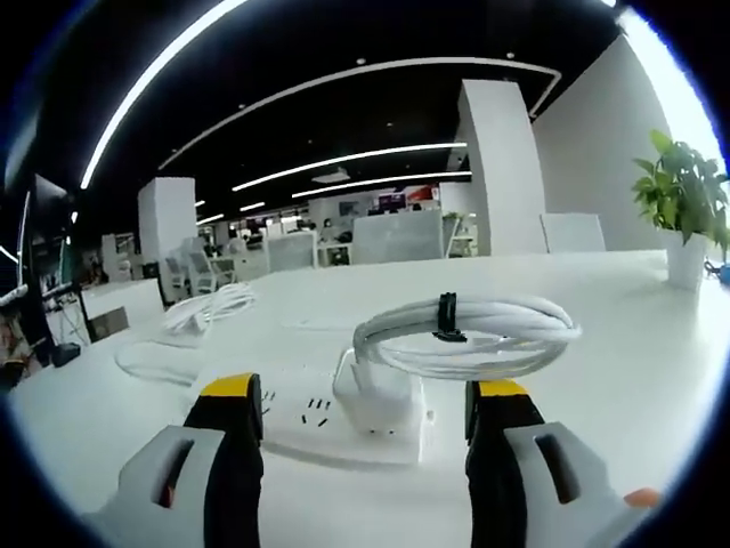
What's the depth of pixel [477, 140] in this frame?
2.1 m
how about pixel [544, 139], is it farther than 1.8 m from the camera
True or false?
true
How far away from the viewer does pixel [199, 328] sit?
0.4 m
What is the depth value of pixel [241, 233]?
4.6 m
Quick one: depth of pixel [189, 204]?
3.9 m
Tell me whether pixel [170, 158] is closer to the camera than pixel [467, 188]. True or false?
true
